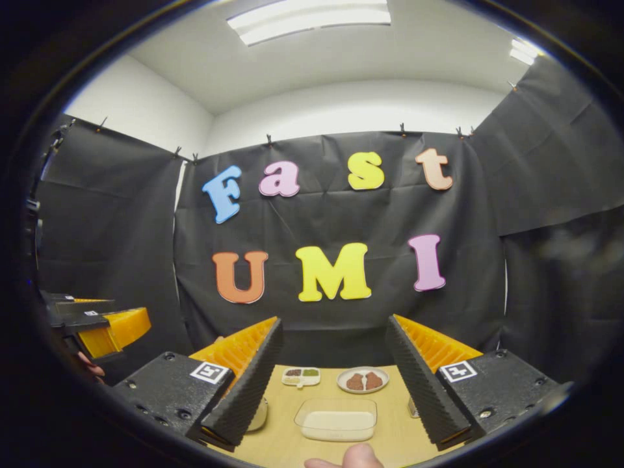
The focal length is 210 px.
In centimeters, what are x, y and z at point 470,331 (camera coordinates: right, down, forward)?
(81.8, 58.6, 74.3)

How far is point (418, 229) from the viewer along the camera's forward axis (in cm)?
97.4

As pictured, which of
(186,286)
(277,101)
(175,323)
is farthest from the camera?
(277,101)

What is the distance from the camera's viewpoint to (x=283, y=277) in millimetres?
1030

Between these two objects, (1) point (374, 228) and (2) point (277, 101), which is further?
(2) point (277, 101)

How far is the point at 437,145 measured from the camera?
3.458 ft

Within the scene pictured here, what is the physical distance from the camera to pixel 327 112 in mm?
1682

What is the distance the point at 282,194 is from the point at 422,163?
0.837 meters

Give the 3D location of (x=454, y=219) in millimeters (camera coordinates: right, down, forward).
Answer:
(756, -94, 923)

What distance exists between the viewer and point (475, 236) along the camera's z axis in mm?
871

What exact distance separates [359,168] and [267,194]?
535 mm

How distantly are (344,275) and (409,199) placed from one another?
56.4 centimetres

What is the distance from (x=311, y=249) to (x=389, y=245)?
15.59 inches

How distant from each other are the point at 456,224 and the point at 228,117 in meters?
2.626

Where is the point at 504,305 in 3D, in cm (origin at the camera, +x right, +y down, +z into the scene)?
(104.2, 44.6, 70.4)

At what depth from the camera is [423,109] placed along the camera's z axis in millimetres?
1473

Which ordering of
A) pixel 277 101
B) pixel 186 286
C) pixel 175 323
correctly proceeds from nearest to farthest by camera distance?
pixel 175 323 → pixel 186 286 → pixel 277 101

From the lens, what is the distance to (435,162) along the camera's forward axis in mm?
1027

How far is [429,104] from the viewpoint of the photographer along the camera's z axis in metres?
1.484

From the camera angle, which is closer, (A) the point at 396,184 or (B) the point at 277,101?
(A) the point at 396,184

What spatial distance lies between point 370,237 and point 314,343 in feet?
2.242

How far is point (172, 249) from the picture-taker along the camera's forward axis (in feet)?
3.264

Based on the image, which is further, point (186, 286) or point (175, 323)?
point (186, 286)
